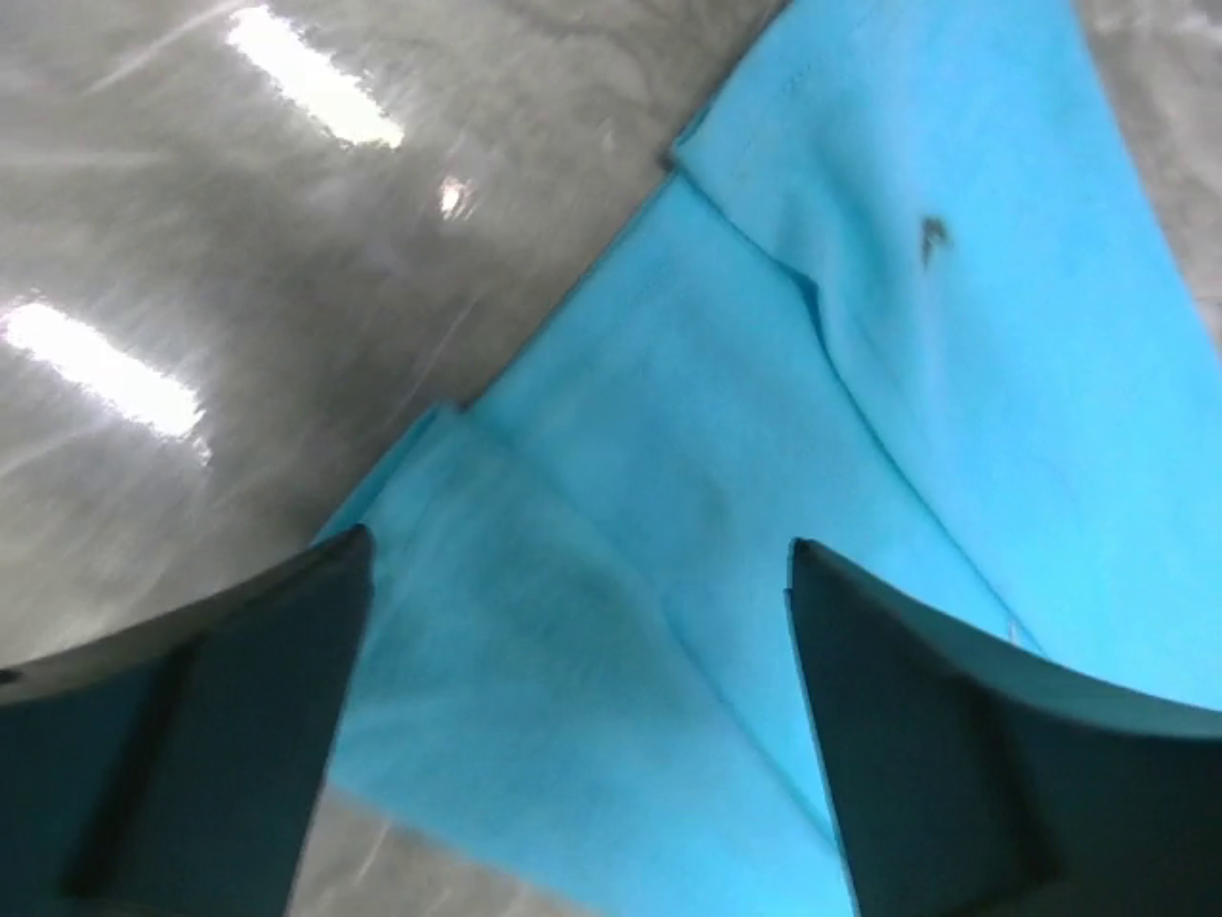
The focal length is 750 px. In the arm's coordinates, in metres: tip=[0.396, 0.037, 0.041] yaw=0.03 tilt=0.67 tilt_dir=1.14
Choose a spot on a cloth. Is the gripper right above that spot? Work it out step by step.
Cloth: pixel (892, 329)
Spot straight below the gripper: (543, 506)
Offset right in the image ~ 0.089 m
Offset up in the image ~ 0.038 m
Image right, in the arm's axes = (cos(yaw), sin(yaw)) = (cos(0.03), sin(0.03)) = (1.000, 0.030)
Image up, in the arm's axes = (-sin(yaw), cos(yaw)) = (-0.030, 1.000)
Move = offset right * image right + offset up * image up = 0.089 * (1.000, 0.030) + 0.038 * (-0.030, 1.000) = (0.088, 0.041) m
New position = tip + move = (0.396, 0.037) + (0.088, 0.041) = (0.484, 0.078) m
Length of the move = sqrt(0.088**2 + 0.041**2) = 0.097 m
Lined up (within 0.02 m)? 0.097 >= 0.02, so no
